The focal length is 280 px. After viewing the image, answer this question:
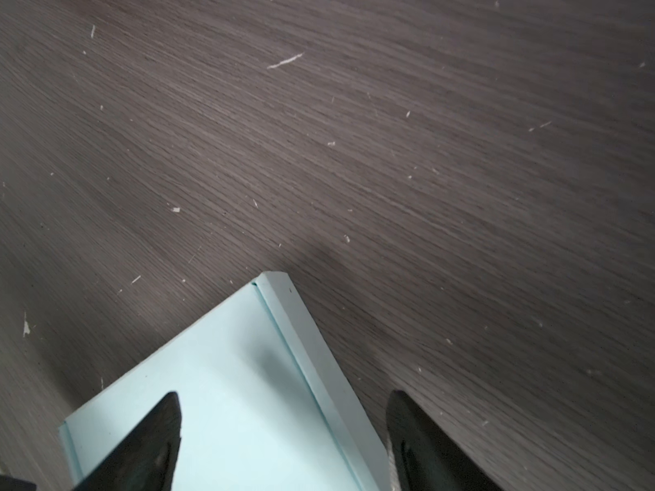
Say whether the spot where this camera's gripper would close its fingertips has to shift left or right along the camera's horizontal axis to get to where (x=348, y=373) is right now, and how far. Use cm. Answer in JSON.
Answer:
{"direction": "right", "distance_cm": 2.6}

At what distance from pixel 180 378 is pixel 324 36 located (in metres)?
0.198

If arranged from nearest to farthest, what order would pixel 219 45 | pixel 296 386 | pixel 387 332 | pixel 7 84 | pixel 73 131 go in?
1. pixel 296 386
2. pixel 387 332
3. pixel 219 45
4. pixel 73 131
5. pixel 7 84

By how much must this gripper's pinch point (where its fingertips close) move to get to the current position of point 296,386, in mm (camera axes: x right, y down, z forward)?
(2, 5, 23)

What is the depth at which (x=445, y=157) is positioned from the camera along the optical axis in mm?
153

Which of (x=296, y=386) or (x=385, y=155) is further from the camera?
(x=385, y=155)

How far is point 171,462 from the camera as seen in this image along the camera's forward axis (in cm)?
7.7

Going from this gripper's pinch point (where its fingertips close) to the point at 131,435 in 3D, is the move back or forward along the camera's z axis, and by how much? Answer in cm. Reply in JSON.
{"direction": "back", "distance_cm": 2.8}

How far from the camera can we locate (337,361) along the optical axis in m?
0.153

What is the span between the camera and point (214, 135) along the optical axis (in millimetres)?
179

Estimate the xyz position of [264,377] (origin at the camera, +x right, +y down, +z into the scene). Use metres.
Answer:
(-0.029, 0.054, 0.118)

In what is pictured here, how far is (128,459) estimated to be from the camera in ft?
0.190

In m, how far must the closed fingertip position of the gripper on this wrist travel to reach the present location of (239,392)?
0.037

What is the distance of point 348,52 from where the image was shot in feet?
0.546

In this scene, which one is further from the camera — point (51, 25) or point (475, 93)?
point (51, 25)

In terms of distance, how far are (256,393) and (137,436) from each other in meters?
0.058

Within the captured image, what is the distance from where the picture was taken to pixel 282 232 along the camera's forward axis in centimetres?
16.5

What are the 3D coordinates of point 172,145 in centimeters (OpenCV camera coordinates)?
(-11.3, -6.8, 18.4)

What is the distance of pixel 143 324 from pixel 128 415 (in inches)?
2.56

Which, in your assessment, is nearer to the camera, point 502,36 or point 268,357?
point 268,357

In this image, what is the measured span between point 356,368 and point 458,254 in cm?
7.6

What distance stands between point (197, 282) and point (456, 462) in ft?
0.520

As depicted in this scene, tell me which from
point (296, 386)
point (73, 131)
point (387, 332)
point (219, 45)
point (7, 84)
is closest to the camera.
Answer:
point (296, 386)

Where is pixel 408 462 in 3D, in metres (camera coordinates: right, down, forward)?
(0.023, 0.060, 0.085)

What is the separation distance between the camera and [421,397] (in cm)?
14.6

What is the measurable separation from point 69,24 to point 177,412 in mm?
328

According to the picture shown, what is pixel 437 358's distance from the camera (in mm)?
146
